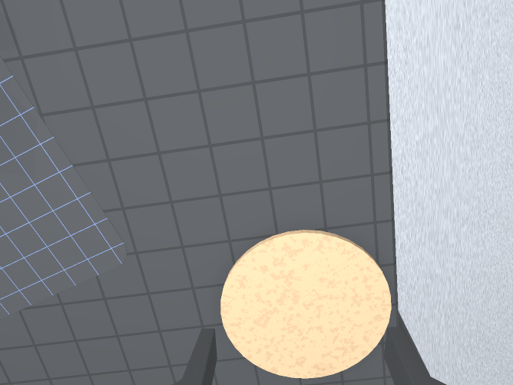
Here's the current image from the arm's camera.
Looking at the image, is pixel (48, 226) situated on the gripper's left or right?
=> left
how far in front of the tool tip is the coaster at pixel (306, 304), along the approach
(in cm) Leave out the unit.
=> 4
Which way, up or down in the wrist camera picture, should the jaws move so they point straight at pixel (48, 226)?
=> up
